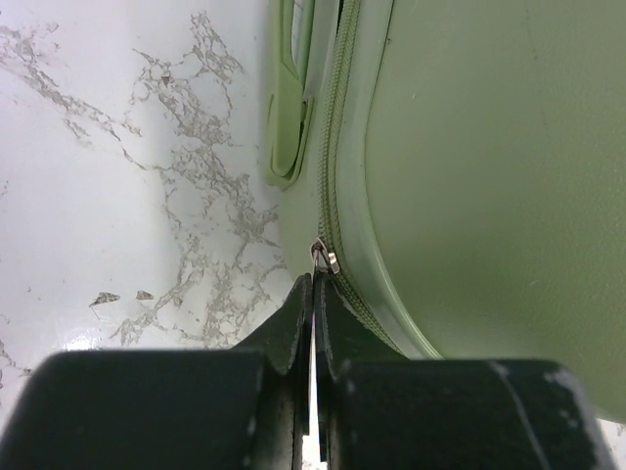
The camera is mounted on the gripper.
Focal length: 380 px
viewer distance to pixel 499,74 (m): 0.091
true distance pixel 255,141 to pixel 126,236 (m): 0.101
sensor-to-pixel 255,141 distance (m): 0.258
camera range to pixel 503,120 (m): 0.092
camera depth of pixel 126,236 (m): 0.219
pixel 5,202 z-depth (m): 0.199
